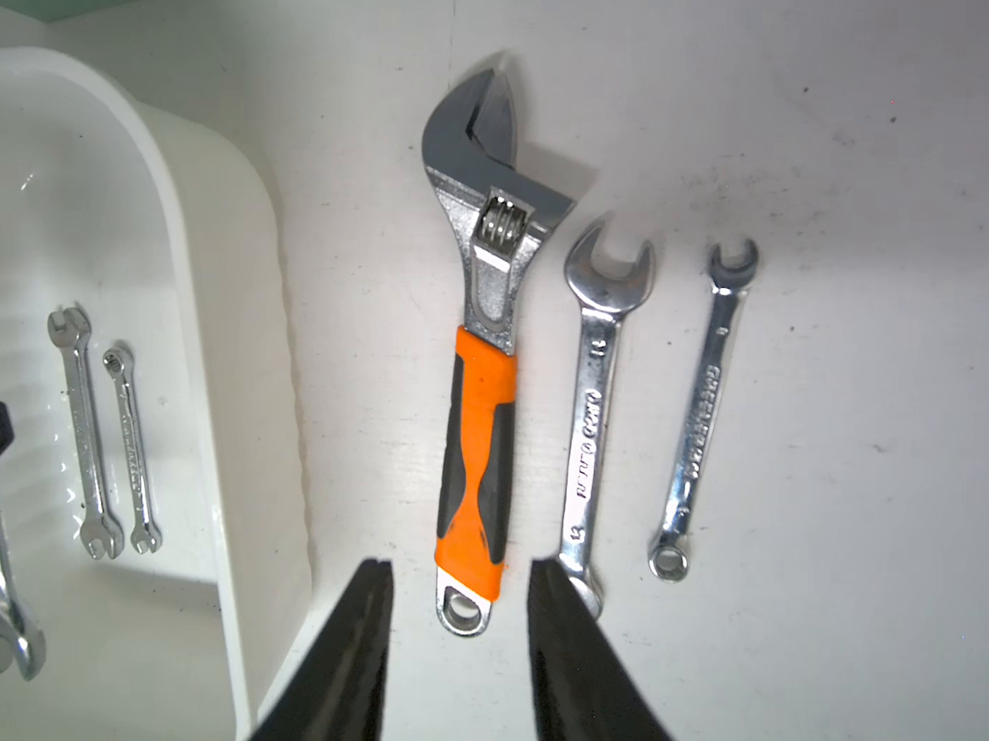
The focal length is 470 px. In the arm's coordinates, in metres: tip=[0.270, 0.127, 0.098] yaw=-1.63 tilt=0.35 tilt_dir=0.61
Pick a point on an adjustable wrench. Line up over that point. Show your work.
Adjustable wrench: at (476, 347)
Going straight down, the gripper lands at: (500, 422)
Offset right in the picture ~ -0.010 m
Offset up in the picture ~ 0.025 m
Picture right, in the arm's axes = (cos(yaw), sin(yaw)) = (cos(-1.63), sin(-1.63)) = (-0.059, -0.998)
Picture up, in the arm's axes = (-sin(yaw), cos(yaw)) = (0.998, -0.059)
Move = offset right * picture right + offset up * picture up = -0.010 * (-0.059, -0.998) + 0.025 * (0.998, -0.059) = (0.026, 0.009) m
Goal = tip + move = (0.270, 0.127) + (0.026, 0.009) = (0.296, 0.136) m
Distance to move = sqrt(0.026**2 + 0.009**2) = 0.028 m
Lined up before moving (within 0.02 m)? 0.028 >= 0.02, so no
